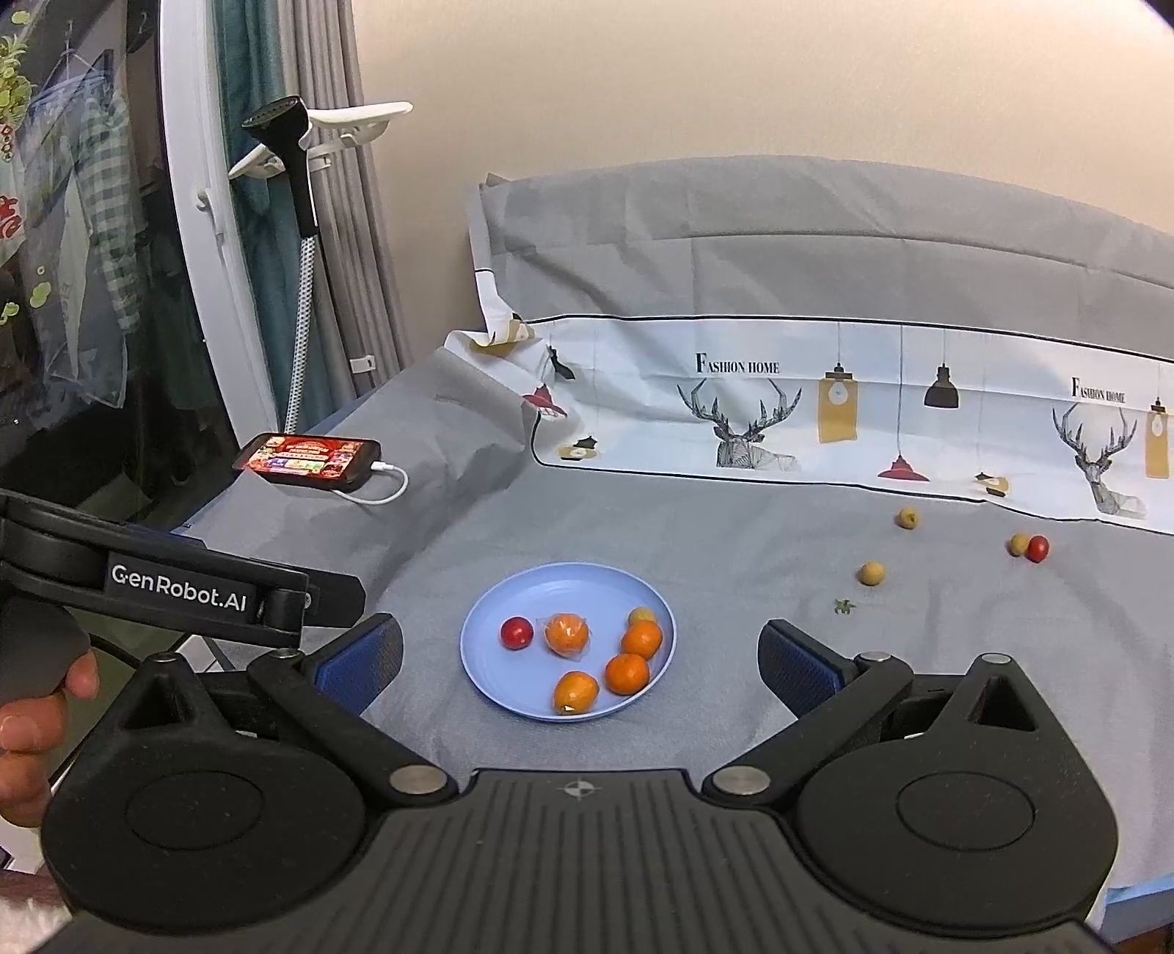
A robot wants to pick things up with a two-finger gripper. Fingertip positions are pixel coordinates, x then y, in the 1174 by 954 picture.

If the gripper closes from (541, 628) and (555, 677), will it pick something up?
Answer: No

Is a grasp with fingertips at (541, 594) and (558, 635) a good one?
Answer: No

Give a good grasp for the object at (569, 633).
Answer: [[539, 647], [599, 647]]

